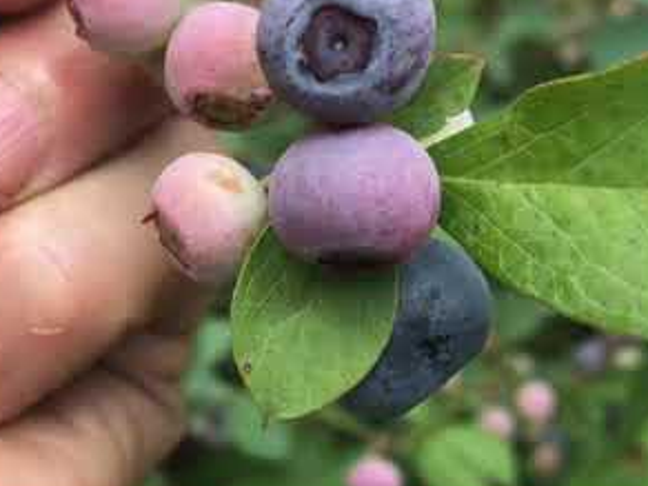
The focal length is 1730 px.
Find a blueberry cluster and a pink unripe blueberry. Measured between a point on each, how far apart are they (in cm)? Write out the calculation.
Blueberry cluster: at (314, 72), depth ~ 13.2 cm
Pink unripe blueberry: at (356, 196), depth ~ 13.0 cm
Difference across the image ~ 1.0 cm
Depth difference = 13.2 - 13.0 = 0.2 cm
Distance = sqrt(difference across the image**2 + depth difference**2) = sqrt(1.0**2 + 0.2**2) = 1.0 cm
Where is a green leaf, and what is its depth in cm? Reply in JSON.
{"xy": [307, 329], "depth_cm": 13.6}
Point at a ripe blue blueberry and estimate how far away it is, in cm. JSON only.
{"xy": [427, 333], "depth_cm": 14.6}
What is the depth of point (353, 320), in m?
0.136
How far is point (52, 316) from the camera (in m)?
0.190
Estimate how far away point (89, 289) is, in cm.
19.1
